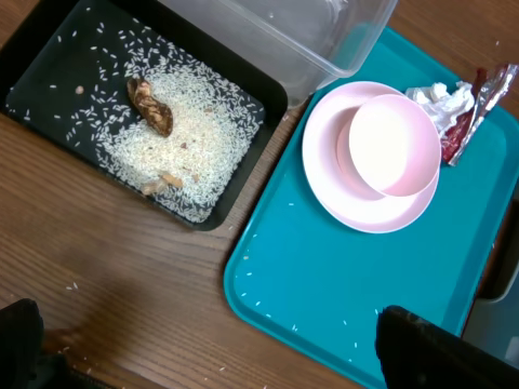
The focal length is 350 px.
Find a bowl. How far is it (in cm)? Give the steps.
Location: (394, 134)
Edges: (394, 95), (394, 196)
Size in the image = 196 - 95 = 101 px
Physical size ≈ 11.7 cm
Distance = focal length · physical size / size in the image = 350 · 11.7 / 101 = 40.5 cm
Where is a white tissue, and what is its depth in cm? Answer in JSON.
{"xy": [443, 106], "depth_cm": 42.4}
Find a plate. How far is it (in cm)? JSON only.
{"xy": [374, 215], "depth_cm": 42.0}
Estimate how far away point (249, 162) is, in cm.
39.5
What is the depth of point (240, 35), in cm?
34.5
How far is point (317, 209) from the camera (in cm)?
42.0
